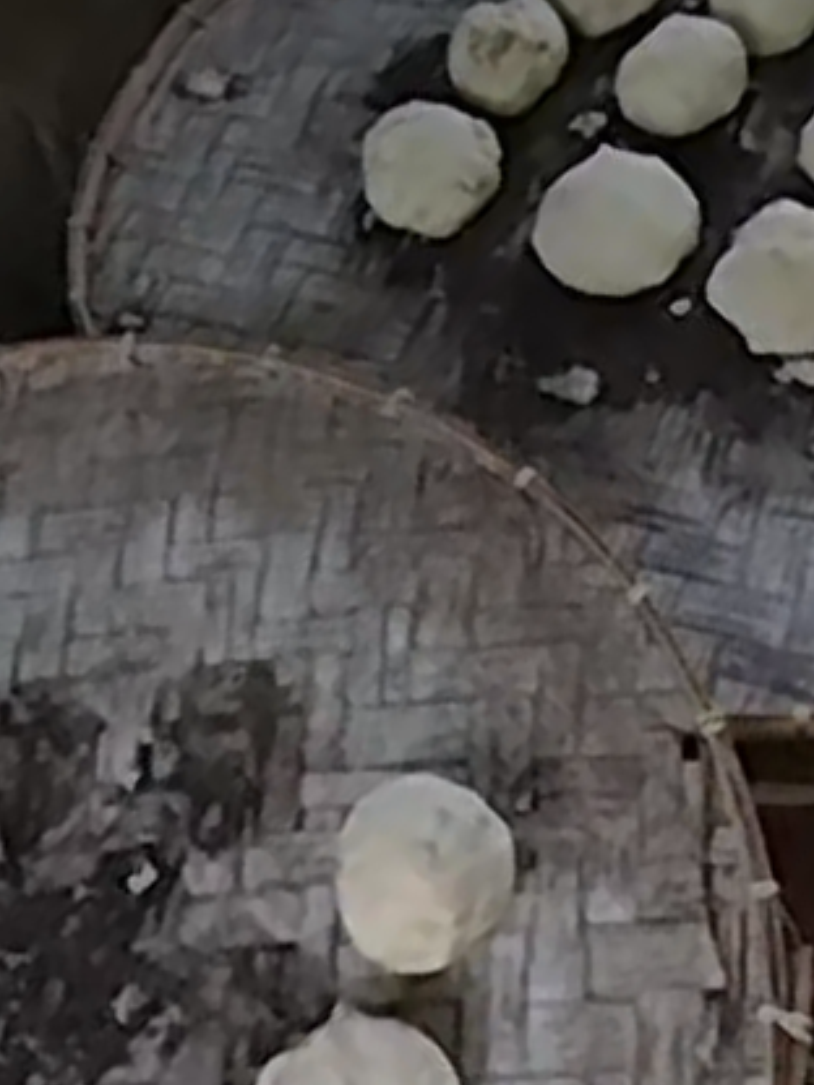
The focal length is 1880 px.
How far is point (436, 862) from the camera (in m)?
0.758
